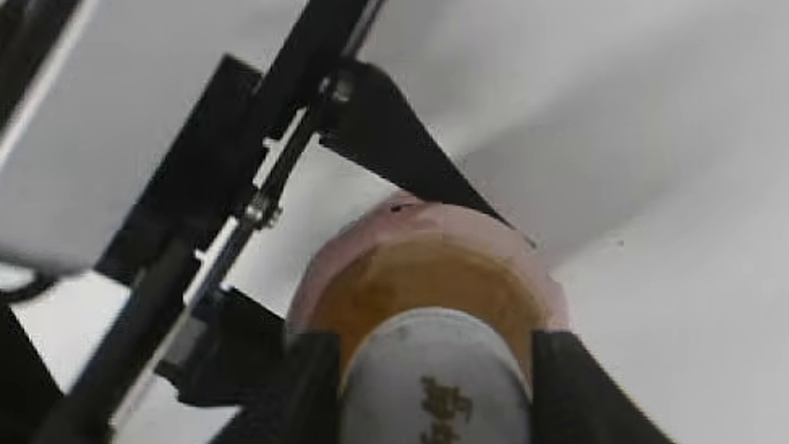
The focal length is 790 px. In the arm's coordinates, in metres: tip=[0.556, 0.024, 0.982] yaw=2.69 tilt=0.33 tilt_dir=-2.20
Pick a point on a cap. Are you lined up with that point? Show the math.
Cap: pixel (435, 423)
Spot straight below the gripper: (438, 393)
Offset right in the picture ~ -0.001 m
Offset up in the picture ~ -0.003 m
Picture right, in the arm's axes = (cos(yaw), sin(yaw)) = (cos(2.69), sin(2.69)) = (-0.900, 0.436)
Picture up, in the arm's axes = (-sin(yaw), cos(yaw)) = (-0.436, -0.900)
Move = offset right * picture right + offset up * picture up = -0.001 * (-0.900, 0.436) + (-0.003) * (-0.436, -0.900) = (0.002, 0.002) m
New position = tip + move = (0.556, 0.024) + (0.002, 0.002) = (0.558, 0.026) m
Distance to move = sqrt(0.002**2 + 0.002**2) = 0.003 m
Lined up (within 0.02 m)? 0.003 < 0.02, so yes
